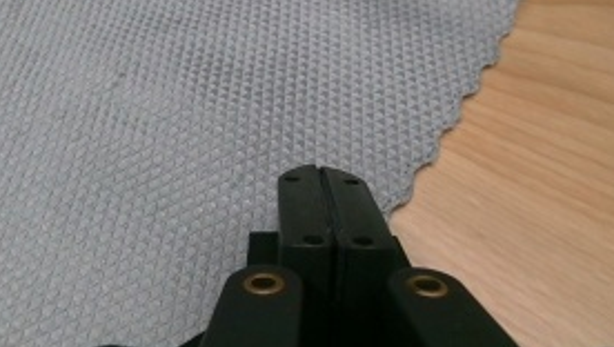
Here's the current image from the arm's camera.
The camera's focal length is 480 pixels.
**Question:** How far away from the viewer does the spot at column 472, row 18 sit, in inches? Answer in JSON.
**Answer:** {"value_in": 5.9}

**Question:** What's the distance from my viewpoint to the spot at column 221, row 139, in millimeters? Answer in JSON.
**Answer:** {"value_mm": 128}

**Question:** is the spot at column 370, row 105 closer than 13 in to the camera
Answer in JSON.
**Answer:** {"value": true}

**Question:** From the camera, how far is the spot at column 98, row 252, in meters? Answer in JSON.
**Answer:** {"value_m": 0.112}

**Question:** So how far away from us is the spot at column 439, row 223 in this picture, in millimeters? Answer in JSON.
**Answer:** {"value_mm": 117}

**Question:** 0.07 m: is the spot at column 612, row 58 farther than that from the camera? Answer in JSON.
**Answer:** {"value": true}

